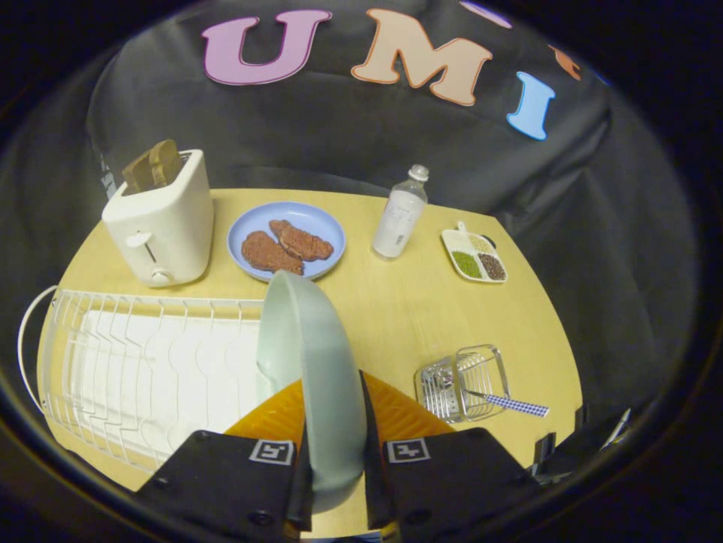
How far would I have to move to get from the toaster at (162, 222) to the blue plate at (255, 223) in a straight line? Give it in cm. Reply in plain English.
Estimated: 21.6 centimeters.
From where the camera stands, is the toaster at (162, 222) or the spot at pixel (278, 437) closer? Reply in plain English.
The closer one is the spot at pixel (278, 437).
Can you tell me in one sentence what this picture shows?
A gripper holds a pale green dish over a table with a toaster, a plate of meat, a bottle, a dish rack and a wire basket, with colourful letters on a dark backdrop behind.
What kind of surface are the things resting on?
A light wood-coloured table
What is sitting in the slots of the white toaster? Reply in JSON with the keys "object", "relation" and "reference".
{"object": "slices of bread", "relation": "in", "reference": "white toaster"}
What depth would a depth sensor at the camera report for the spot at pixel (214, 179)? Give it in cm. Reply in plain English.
Approximately 60.4 centimeters.
